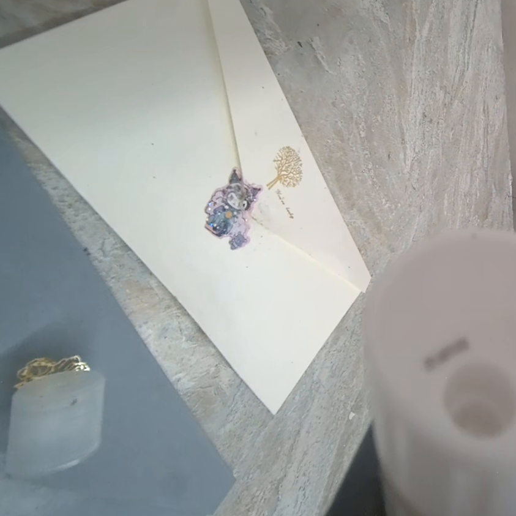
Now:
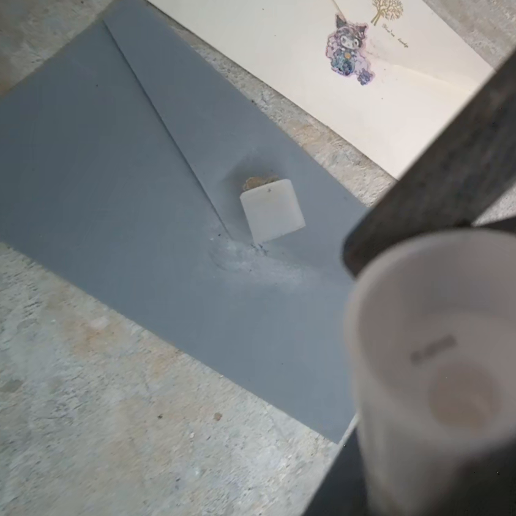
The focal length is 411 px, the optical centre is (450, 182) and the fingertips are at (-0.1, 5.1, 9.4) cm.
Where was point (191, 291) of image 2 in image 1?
out of view
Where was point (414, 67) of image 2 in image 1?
[291, 239]
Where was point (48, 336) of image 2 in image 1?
out of view
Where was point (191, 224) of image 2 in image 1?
out of view
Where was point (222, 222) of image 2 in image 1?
out of view
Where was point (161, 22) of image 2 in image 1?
out of view
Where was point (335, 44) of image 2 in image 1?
[220, 200]
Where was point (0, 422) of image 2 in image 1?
out of view
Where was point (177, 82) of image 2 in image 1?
out of view
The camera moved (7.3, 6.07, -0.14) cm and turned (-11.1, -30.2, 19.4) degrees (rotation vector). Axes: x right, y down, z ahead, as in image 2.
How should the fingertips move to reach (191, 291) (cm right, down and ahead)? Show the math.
Same point in image 1: out of view, so can't triangulate
Estimated depth ≈ 20.5 cm
Right of the camera ≈ -12.9 cm
Down from the camera ≈ 5.0 cm
Offset = (right, down, depth) - fingertips = (-12.9, 5.0, 20.5) - (-0.1, 5.1, 9.4) = (-12.8, -0.1, 11.1) cm
Between the fingers? no
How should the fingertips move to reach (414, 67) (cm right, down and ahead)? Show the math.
Same point in image 1: (291, 239)
Lens distortion: small
Corrected for the turn = (291, 239) rotated by (11.1, 30.2, -19.4) degrees = (526, 168)
Parallax in x = 526 - 414 = 112 px
Pixels from centre = 526 - 450 = 76 px
Depth = (focal length · move right - pixels from centre · move ahead) / parallax = (411 · 7.3 - 76 · (-0.14)) / 112 = (3000.3 - (-10.64)) / 112 = 3010.94 / 112 = 26.9 cm
Right of the camera ≈ -2.4 cm
Down from the camera ≈ -7.1 cm
Offset = (right, down, depth) - fingertips = (-2.4, -7.1, 26.9) - (-0.1, 5.1, 9.4) = (-2.3, -12.2, 17.5) cm
Between the fingers? no
